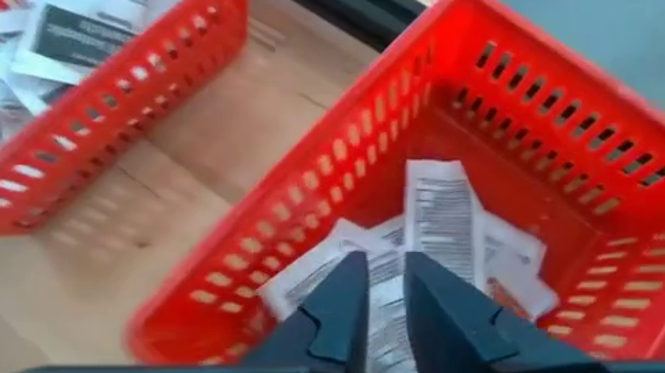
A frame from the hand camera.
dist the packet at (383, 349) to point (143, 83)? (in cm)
13.4 centimetres
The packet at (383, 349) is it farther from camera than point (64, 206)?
no
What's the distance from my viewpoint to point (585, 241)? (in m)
0.173 metres
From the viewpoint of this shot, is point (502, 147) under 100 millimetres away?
no
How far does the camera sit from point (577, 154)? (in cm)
16.0 centimetres
